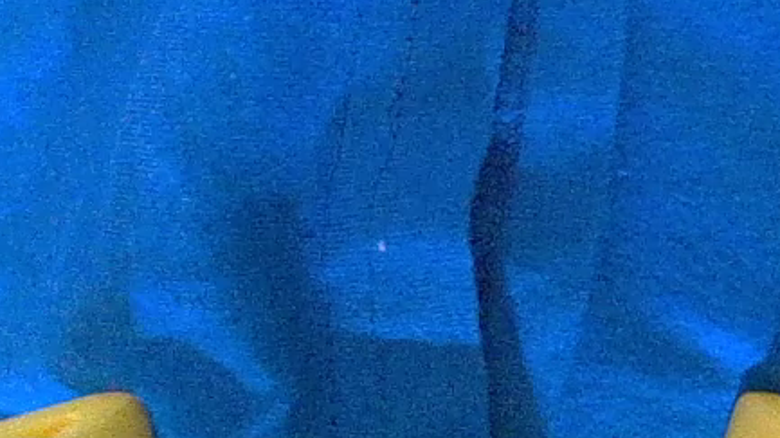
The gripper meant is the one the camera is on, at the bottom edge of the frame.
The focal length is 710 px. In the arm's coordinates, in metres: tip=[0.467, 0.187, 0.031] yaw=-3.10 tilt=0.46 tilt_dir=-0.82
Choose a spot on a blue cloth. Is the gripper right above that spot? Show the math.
Blue cloth: pixel (435, 112)
Spot straight below the gripper: (442, 424)
Error right in the picture ≈ 0.001 m
Error up in the picture ≈ 0.041 m
Picture right, in the arm's axes = (cos(yaw), sin(yaw)) = (cos(-3.10), sin(-3.10)) = (-0.999, -0.042)
Picture up, in the arm's axes = (-sin(yaw), cos(yaw)) = (0.042, -0.999)
Move = error right * picture right + error up * picture up = 0.001 * (-0.999, -0.042) + 0.041 * (0.042, -0.999) = (0.001, -0.041) m
New position = tip + move = (0.467, 0.187) + (0.001, -0.041) = (0.468, 0.146) m
Distance to move = sqrt(0.001^2 + (-0.041)^2) = 0.041 m
Lined up (within 0.02 m)? 0.041 >= 0.02, so no
